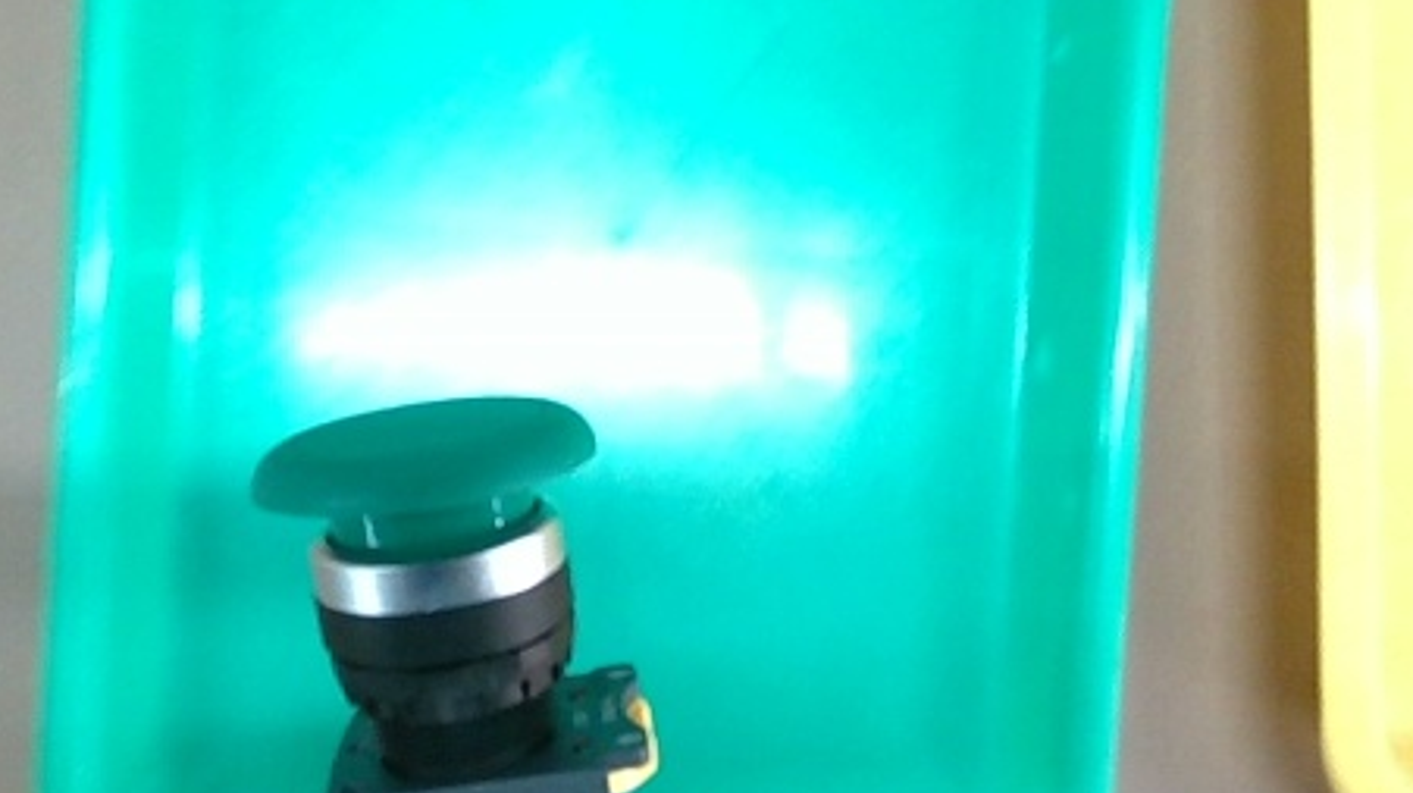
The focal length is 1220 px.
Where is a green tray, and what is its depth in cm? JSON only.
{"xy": [662, 57], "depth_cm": 30.4}
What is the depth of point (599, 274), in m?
0.30
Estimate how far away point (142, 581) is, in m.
0.29
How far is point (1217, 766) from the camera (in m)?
0.32
